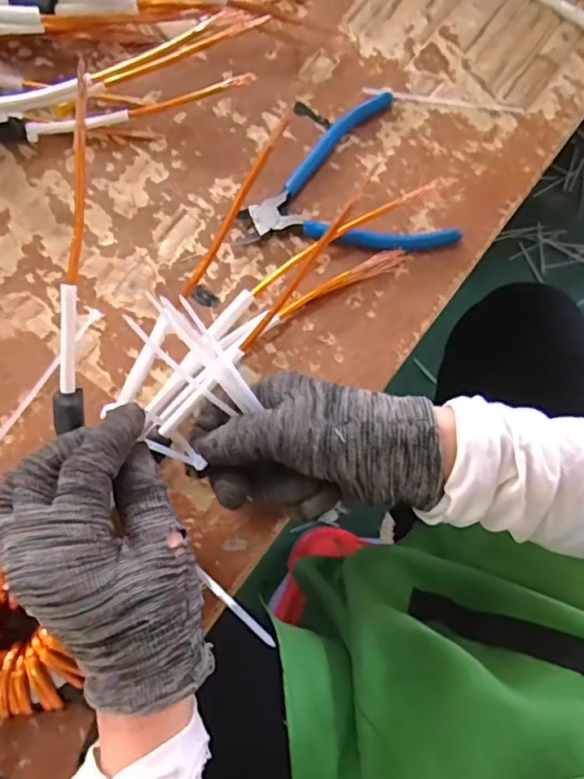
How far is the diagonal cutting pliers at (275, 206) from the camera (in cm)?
40.3
